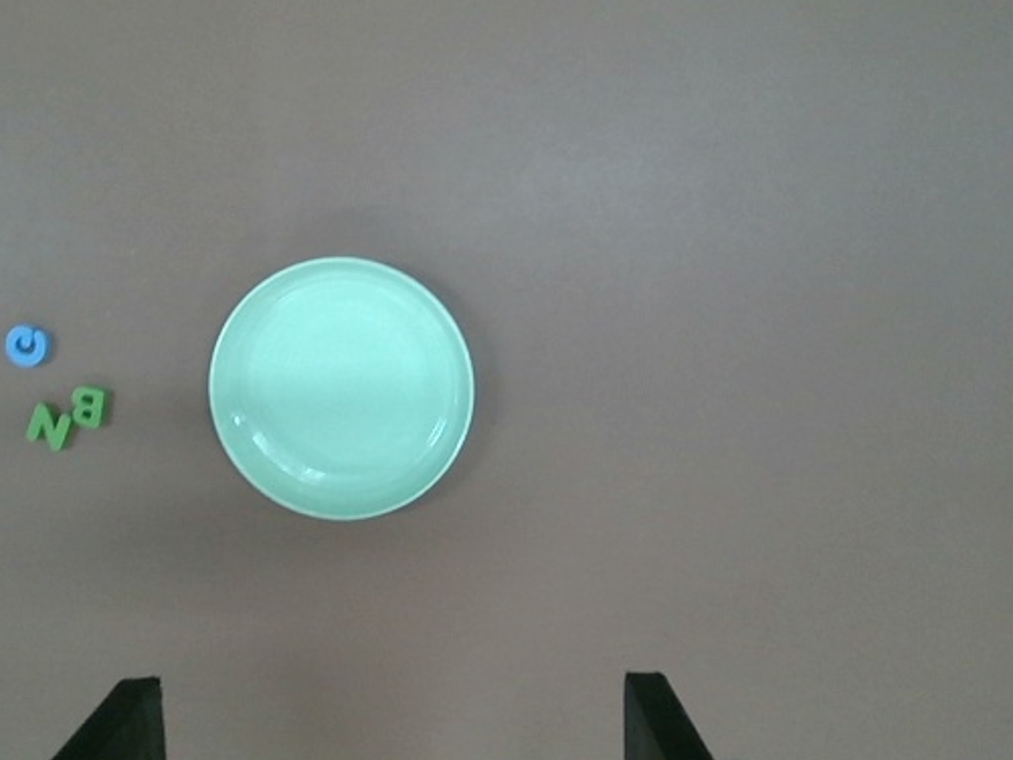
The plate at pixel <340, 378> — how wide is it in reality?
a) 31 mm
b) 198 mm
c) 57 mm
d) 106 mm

b)

